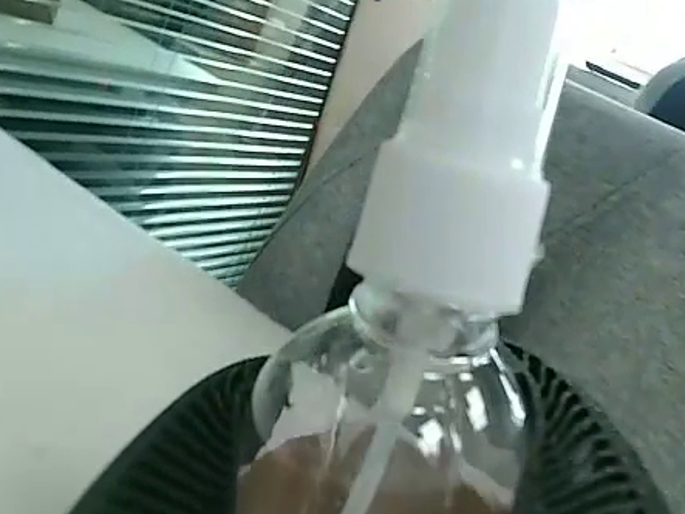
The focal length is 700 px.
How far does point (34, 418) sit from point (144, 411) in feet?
0.148

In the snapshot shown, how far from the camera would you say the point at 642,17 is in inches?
89.46

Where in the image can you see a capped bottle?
(370, 472)

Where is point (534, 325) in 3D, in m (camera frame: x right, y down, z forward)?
(0.102, 0.037, 0.362)

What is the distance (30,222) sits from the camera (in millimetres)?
452

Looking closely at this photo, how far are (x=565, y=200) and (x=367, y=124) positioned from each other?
0.480 ft

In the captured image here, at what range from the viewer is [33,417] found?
1.006ft

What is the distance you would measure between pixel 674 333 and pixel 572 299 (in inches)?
2.09

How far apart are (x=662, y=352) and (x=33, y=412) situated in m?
0.295

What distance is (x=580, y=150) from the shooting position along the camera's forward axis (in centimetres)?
34.7

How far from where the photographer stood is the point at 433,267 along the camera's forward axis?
93 mm

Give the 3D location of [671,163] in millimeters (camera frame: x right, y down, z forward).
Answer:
(160, -45, 325)

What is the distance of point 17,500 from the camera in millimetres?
268

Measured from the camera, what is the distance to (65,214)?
47.6cm

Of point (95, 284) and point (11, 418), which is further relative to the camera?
point (95, 284)

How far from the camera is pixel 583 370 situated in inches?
14.08
